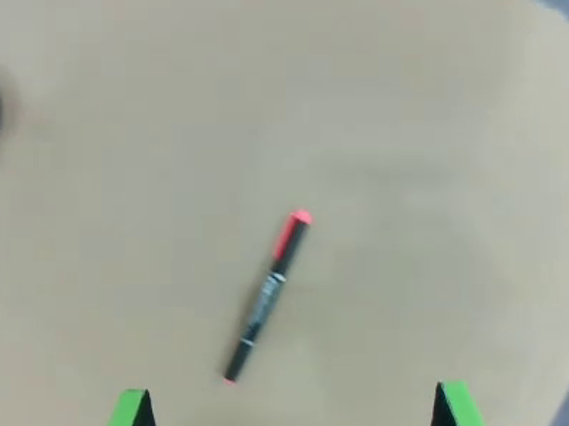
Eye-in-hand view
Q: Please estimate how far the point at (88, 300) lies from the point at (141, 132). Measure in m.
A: about 0.127 metres
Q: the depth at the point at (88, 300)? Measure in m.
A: about 0.357 metres
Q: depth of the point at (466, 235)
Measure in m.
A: about 0.377 metres
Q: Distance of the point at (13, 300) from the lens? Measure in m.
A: about 0.352 metres
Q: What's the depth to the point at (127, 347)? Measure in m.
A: about 0.361 metres
